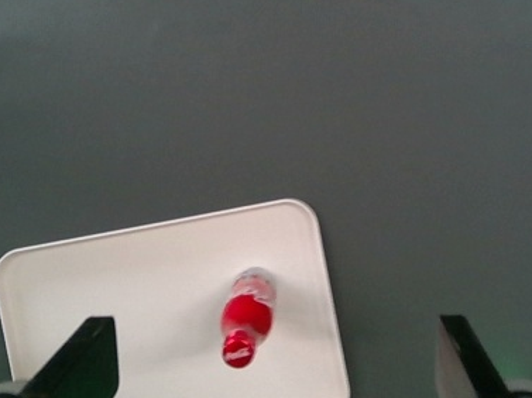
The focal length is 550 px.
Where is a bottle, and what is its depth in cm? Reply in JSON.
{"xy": [247, 318], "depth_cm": 50.2}
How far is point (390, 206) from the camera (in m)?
0.644
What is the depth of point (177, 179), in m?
0.632
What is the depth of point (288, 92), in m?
0.629
